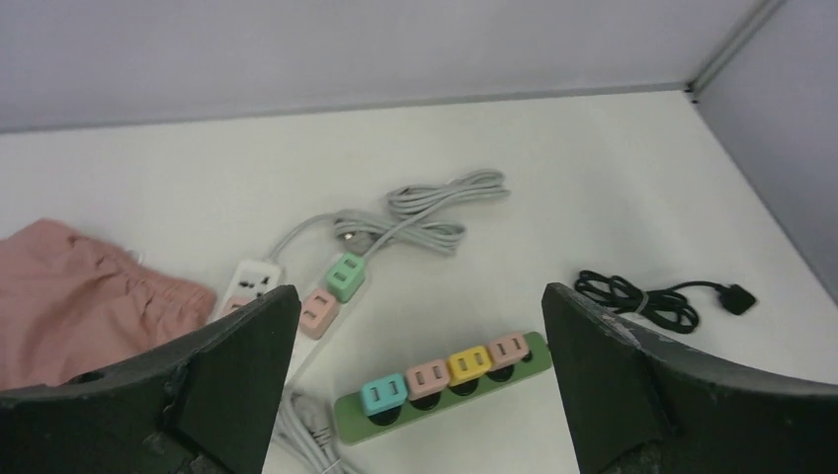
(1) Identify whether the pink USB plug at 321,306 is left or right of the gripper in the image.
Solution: Left
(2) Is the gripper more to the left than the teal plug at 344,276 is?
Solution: No
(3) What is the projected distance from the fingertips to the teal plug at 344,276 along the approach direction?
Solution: 17.4 centimetres
